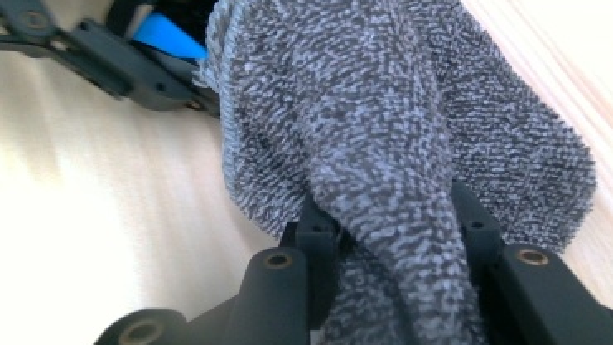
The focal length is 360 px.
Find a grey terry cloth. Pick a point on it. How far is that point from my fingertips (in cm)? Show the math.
Where the fingertips would meet: pixel (378, 208), depth ≈ 11.2 cm
Grey terry cloth: pixel (378, 105), depth ≈ 8.9 cm
Forward = object depth − fingertip depth = 8.9 − 11.2 = -2.3 cm
Right of the fingertips ≈ -0.2 cm
Down from the fingertips ≈ -2.7 cm
Distance = √(forward² + right² + down²) = √((-2.3)² + (-0.2)² + (-2.7)²) = 3.6 cm
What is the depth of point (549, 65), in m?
0.162
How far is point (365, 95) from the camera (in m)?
0.090
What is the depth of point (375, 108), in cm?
8.8
